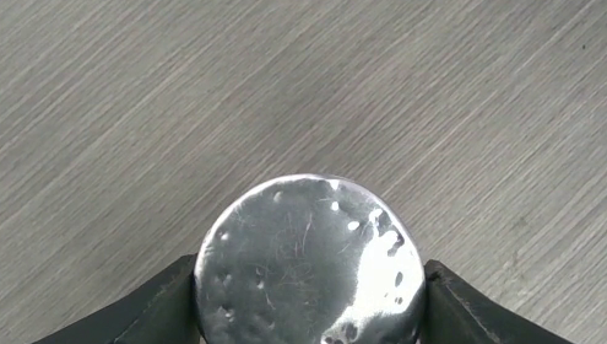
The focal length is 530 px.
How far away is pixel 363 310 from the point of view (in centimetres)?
12.4

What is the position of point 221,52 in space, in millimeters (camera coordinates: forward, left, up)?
(302, 45, 66)

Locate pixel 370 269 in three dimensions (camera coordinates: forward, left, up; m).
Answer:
(0.125, -0.016, -0.023)

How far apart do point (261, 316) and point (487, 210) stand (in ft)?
0.628

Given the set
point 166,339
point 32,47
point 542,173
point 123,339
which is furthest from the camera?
point 32,47

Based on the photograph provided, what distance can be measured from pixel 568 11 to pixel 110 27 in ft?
0.847

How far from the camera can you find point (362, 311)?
0.124 metres

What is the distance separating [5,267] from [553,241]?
29.4 cm

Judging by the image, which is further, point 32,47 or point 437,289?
point 32,47

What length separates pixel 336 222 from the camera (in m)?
0.126

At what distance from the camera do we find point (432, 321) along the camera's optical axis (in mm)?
124

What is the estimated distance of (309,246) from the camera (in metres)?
0.126

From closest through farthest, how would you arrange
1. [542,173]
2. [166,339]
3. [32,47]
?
1. [166,339]
2. [542,173]
3. [32,47]

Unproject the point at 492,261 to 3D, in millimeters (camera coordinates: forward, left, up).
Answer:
(277, -101, -48)

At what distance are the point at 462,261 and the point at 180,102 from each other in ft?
0.576

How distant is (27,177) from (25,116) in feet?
0.113

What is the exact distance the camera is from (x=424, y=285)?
0.414 feet

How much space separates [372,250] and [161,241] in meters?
0.185

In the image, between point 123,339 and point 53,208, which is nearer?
point 123,339

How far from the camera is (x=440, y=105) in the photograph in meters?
0.293

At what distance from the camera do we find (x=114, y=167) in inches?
11.49

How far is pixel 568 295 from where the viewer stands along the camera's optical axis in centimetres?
27.2
